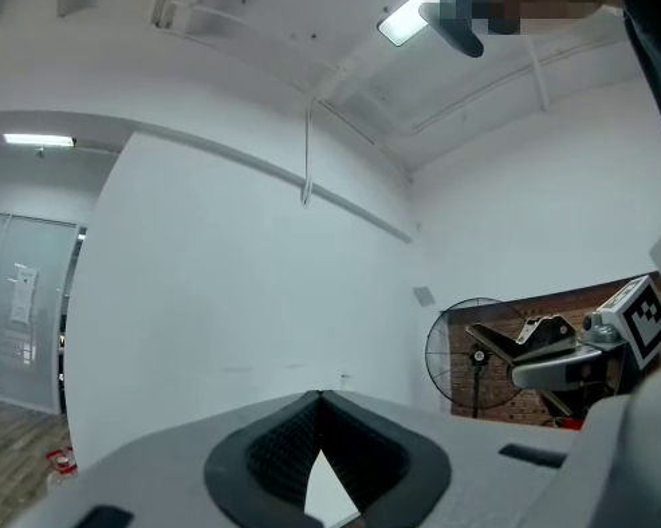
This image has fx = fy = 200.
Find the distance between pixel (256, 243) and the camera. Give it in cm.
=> It's 102.2 centimetres away.
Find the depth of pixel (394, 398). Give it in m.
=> Its depth is about 1.370 metres.
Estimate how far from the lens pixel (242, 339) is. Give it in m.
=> 0.830 metres or so.
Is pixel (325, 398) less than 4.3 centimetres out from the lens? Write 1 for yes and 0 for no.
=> 0
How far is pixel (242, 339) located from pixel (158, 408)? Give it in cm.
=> Roughly 46.8 centimetres in a straight line.
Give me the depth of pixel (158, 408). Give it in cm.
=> The depth is 51.5 centimetres.
